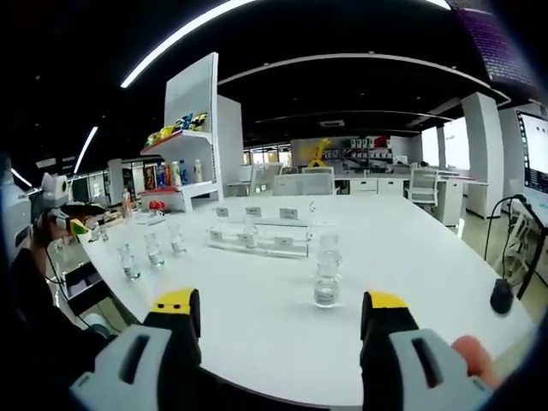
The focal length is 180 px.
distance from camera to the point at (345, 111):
448.0 centimetres
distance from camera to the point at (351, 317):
23.0 centimetres
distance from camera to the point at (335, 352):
17.2 centimetres
